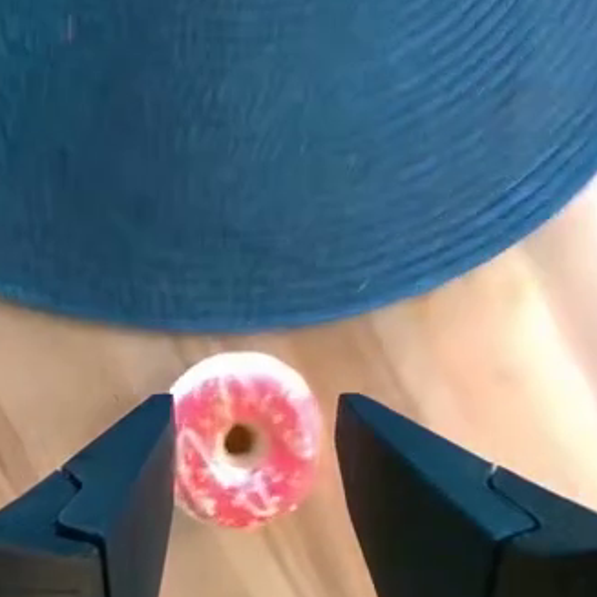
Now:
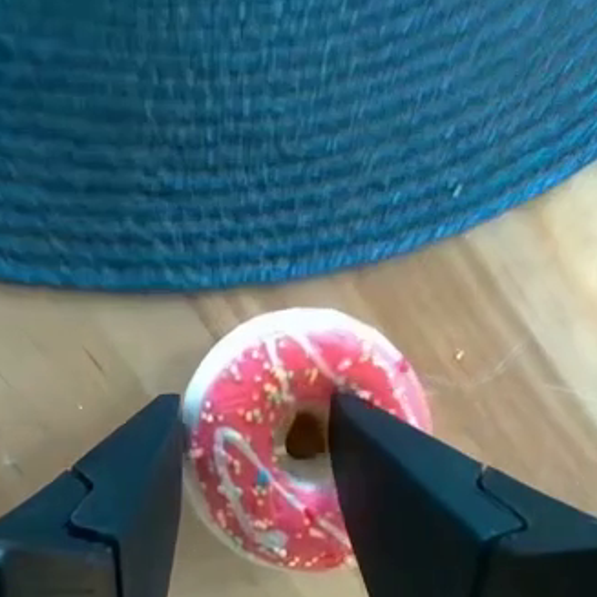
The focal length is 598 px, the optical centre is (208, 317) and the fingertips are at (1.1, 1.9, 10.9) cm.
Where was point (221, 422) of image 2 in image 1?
[183, 426]
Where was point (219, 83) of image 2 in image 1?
[210, 192]
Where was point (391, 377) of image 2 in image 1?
[299, 407]
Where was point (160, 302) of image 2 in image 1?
[151, 335]
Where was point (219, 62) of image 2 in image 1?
[212, 179]
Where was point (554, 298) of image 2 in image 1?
[423, 364]
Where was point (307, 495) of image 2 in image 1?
[234, 476]
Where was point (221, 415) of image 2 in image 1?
[186, 418]
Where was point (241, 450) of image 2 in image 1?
[194, 445]
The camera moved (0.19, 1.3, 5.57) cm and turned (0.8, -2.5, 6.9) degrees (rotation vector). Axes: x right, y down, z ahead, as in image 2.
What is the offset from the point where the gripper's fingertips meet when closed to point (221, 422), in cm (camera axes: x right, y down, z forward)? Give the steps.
In image 1: (183, 426)
Lens distortion: small
Without the rotation = (183, 426) rotated by (-0.8, 2.5, -6.9) degrees = (223, 435)
Parallax in y = 435 - 422 = 13 px
Pixels from centre = 435 - 317 = 118 px
Depth = (focal length * move down - pixels from centre * move ahead) / parallax = (598 * 1.3 - 118 * 5.57) / 13 = (777.4 - 657.26) / 13 = 120.14 / 13 = 9.2 cm
Right of the camera = (x - centre x) * depth / focal length = (221 - 208) * 9.2 / 598 = 0.2 cm
Down from the camera = (y - centre y) * depth / focal length = (422 - 317) * 9.2 / 598 = 1.6 cm
From the fingertips = (right, down, depth) - fingertips = (0.2, 1.6, 9.2) - (1.1, 1.9, 10.9) = (-0.9, -0.3, -1.7) cm
Is that point where the fingertips would close? yes
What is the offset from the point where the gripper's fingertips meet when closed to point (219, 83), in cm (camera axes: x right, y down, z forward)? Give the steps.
In image 1: (210, 192)
Lens distortion: small
Without the rotation = (210, 192) rotated by (-0.8, 2.5, -6.9) degrees = (222, 200)
Parallax in y = 200 - 83 = 117 px
Pixels from centre = 200 - 317 = -117 px
Depth = (focal length * move down - pixels from centre * move ahead) / parallax = (598 * 1.3 - (-117) * 5.57) / 117 = (777.4 - (-651.69)) / 117 = 1429.09 / 117 = 12.2 cm
Right of the camera = (x - centre x) * depth / focal length = (219 - 208) * 12.2 / 598 = 0.2 cm
Down from the camera = (y - centre y) * depth / focal length = (83 - 317) * 12.2 / 598 = -4.8 cm
From the fingertips = (right, down, depth) - fingertips = (0.2, -4.8, 12.2) - (1.1, 1.9, 10.9) = (-0.9, -6.7, 1.3) cm
Is that point where the fingertips would close? no
